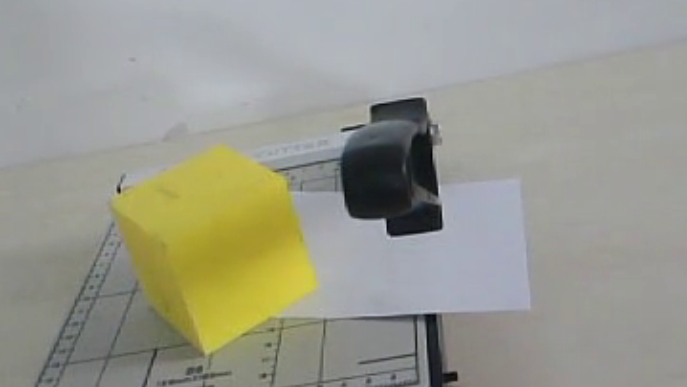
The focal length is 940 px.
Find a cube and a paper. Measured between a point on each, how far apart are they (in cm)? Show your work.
Cube: pixel (209, 228), depth: about 38.9 cm
Paper: pixel (465, 267), depth: about 41.9 cm
Difference in the image plane: about 11.1 cm
Depth difference = 41.9 - 38.9 = 3.0 cm
Total distance = sqrt(difference in the image plane^2 + depth difference^2) = sqrt(11.1^2 + 3.0^2) = 11.5 cm
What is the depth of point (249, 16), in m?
0.664
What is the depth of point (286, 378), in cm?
38.4
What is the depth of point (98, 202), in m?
0.655
